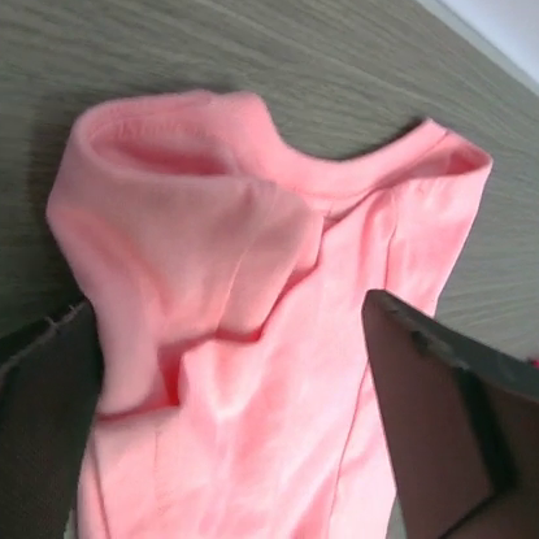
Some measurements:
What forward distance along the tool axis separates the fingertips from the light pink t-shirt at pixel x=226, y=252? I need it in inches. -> 0.3 inches
